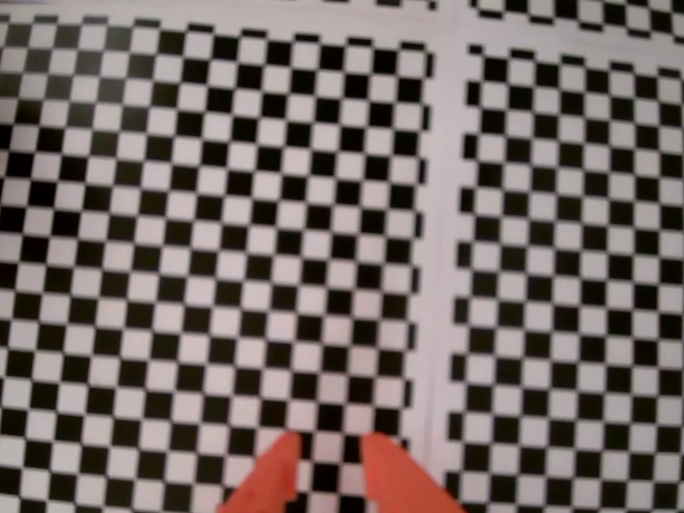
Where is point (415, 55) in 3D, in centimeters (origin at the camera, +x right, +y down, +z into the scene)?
(1.9, -5.2, 10.0)

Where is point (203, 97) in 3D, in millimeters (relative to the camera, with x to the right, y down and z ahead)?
(-35, -40, 98)

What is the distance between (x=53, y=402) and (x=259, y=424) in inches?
1.95

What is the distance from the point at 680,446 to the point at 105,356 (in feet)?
0.470

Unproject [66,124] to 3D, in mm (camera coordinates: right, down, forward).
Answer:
(-68, -33, 96)

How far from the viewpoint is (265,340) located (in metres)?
0.095

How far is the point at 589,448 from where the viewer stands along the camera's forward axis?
0.308 feet

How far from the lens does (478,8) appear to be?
0.101 m

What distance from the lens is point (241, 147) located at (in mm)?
97

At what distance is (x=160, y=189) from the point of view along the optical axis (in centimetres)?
9.6

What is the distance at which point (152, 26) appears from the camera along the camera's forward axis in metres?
0.098

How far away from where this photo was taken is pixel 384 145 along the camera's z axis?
0.323ft

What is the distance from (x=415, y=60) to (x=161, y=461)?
0.117 m

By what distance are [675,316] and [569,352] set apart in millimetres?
29

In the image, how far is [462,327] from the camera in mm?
96

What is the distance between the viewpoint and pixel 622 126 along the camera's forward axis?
100mm

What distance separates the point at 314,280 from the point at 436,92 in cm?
5.7

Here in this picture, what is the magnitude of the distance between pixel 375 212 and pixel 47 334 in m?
0.085
